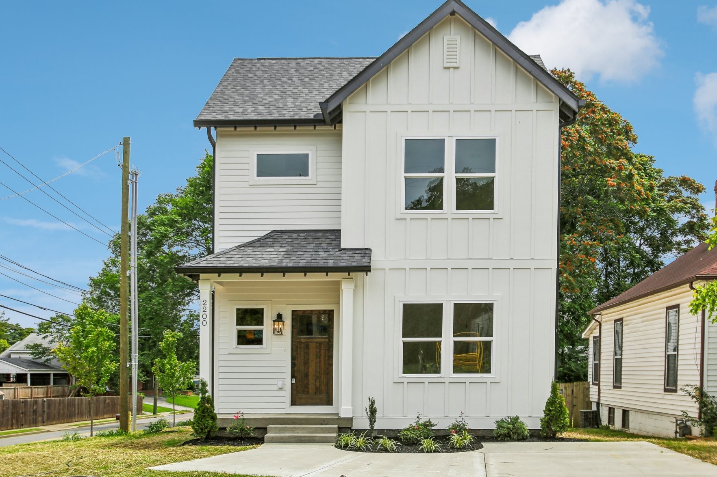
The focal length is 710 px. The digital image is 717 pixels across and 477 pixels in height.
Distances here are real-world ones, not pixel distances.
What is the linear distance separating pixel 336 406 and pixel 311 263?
308cm

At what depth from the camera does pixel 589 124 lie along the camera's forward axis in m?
25.8

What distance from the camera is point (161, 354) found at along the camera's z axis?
1541 inches

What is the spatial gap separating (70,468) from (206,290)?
4276 millimetres

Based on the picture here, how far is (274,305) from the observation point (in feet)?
47.9

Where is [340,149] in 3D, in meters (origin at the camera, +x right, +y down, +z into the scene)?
(-0.38, -1.88, 15.07)

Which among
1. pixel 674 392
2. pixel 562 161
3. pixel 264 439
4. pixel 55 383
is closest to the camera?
pixel 264 439

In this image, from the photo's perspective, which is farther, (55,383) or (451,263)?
(55,383)

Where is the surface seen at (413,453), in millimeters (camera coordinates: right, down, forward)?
(902, 3553, 11700)

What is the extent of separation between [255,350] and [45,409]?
2165 cm

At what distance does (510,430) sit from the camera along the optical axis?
13.0 meters

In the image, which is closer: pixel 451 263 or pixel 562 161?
pixel 451 263

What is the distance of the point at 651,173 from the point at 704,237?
12.6 feet

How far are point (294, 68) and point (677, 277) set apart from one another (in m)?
10.9

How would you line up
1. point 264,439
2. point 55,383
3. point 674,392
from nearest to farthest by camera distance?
1. point 264,439
2. point 674,392
3. point 55,383

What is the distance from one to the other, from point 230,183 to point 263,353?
3638 mm

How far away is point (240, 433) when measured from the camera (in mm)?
13523

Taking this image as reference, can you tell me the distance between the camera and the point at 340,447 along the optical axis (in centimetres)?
1232

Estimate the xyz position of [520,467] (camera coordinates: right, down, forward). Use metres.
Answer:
(2.22, 3.15, 9.69)

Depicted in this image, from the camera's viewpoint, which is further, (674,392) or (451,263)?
(674,392)

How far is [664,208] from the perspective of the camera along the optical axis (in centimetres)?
3006

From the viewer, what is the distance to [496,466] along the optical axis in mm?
9896

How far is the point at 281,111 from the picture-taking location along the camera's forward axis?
49.9 feet
